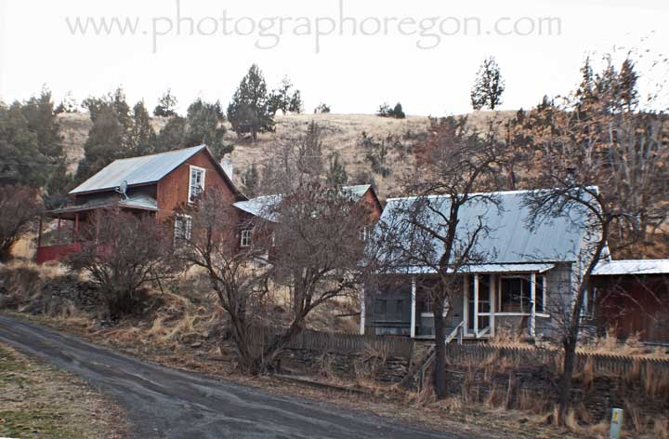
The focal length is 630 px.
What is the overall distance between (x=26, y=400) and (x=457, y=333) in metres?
12.8

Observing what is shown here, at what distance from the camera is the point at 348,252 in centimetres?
1551

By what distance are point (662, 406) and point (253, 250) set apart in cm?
1083

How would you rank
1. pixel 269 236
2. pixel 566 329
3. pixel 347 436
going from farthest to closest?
pixel 269 236
pixel 566 329
pixel 347 436

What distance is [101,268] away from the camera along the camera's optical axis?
21562 mm

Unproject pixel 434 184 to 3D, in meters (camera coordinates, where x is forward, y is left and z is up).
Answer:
(14.50, -2.29, 0.80)

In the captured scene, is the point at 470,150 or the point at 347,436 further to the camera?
the point at 470,150

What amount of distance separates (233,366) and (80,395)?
5.37m

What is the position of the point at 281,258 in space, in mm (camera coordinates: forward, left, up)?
(16438, 1388, -1002)

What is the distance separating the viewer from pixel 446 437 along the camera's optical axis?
11.1 meters

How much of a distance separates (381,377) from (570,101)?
1377cm

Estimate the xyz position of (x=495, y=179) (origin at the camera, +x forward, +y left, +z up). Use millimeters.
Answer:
(15203, -3874, 971)

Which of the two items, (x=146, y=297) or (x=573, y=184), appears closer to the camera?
(x=573, y=184)

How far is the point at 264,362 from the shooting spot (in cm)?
1659

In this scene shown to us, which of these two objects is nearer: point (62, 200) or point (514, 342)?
point (514, 342)

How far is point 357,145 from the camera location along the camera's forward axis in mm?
63938

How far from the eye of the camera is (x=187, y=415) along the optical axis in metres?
11.4

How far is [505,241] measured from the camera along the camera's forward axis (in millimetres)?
20422

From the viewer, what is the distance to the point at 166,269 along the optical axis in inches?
861

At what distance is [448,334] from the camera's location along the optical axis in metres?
20.3

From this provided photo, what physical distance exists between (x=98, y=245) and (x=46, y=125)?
88.3 ft

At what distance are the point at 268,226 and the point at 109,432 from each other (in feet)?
37.9

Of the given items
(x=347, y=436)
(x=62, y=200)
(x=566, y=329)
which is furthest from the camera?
(x=62, y=200)
